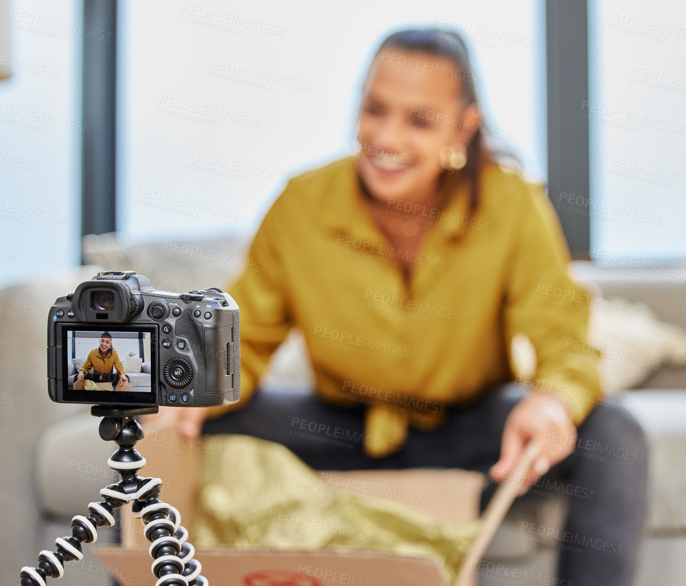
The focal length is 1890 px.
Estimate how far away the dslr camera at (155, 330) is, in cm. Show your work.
Endpoints: (47, 338), (239, 338)
True span ≈ 13.7 cm
Apparent span = 239 − 47 = 192 px
Depth = focal length × true span / apparent span = 1890 × 13.7 / 192 = 134.9 cm
